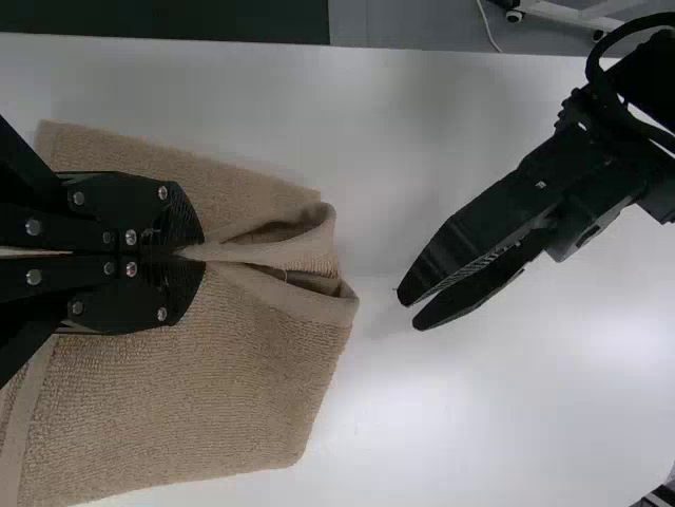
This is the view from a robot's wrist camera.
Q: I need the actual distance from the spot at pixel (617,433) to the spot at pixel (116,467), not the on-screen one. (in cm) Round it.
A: roughly 60 cm
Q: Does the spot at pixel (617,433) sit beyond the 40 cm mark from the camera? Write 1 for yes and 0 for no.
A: 1
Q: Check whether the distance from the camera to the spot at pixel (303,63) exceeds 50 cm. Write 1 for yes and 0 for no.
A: 0
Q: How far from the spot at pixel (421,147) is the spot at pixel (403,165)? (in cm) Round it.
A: roughly 2 cm
